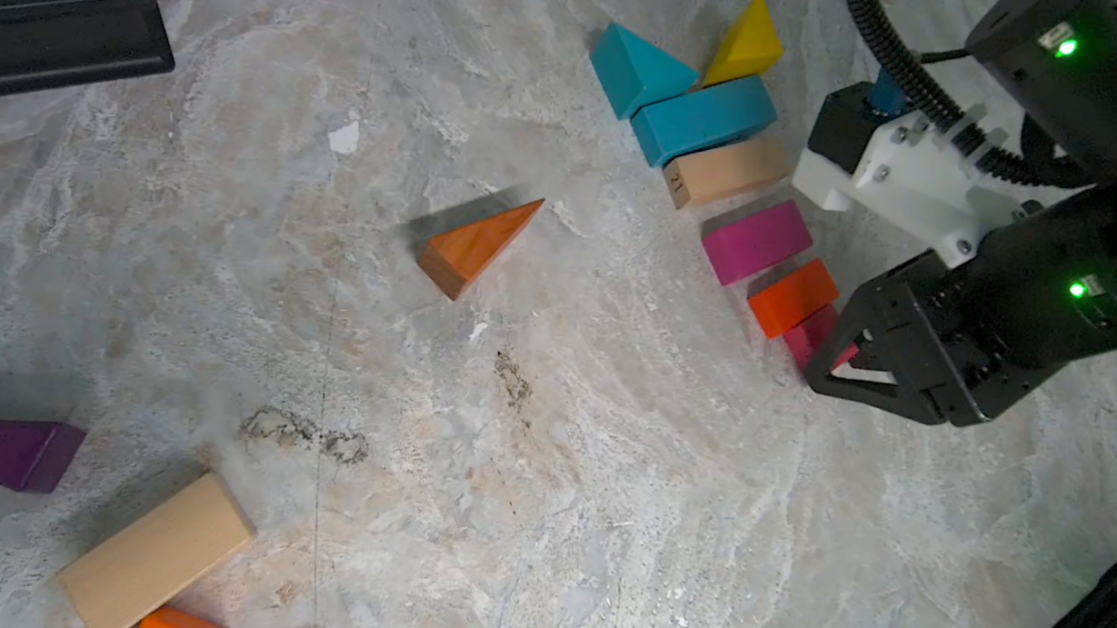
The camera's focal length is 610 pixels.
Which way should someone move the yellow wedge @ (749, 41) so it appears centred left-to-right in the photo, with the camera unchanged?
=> left
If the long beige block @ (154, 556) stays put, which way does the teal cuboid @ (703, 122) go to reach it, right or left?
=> left
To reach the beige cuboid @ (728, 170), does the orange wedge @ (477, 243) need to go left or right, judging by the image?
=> right
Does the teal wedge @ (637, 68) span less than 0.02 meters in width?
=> no
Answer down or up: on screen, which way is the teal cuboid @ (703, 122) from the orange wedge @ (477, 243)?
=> up
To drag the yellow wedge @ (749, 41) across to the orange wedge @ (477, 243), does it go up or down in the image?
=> down
